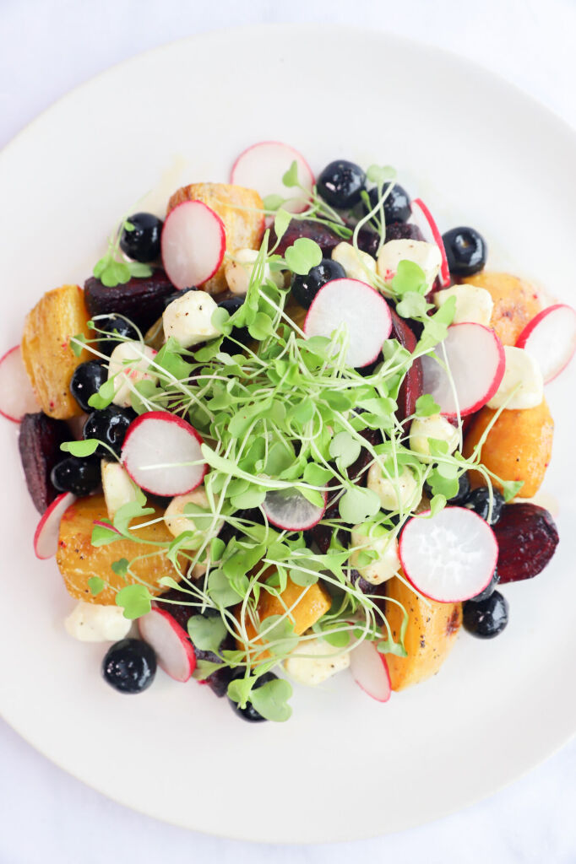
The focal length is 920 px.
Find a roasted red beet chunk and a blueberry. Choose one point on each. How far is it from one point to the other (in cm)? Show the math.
Roasted red beet chunk: at (524, 541), depth: about 28.2 cm
Blueberry: at (129, 666), depth: about 28.4 cm
Gap across the image: about 12.8 cm
Depth gap = 28.4 - 28.2 = 0.2 cm
Total distance = sqrt(gap across the image^2 + depth gap^2) = sqrt(12.8^2 + 0.2^2) = 12.8 cm
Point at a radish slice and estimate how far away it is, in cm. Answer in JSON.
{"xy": [448, 553], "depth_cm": 26.7}
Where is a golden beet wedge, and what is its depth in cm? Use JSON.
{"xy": [55, 349], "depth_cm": 27.9}
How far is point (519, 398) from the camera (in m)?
0.28
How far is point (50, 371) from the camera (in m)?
0.28
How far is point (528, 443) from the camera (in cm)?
27.6
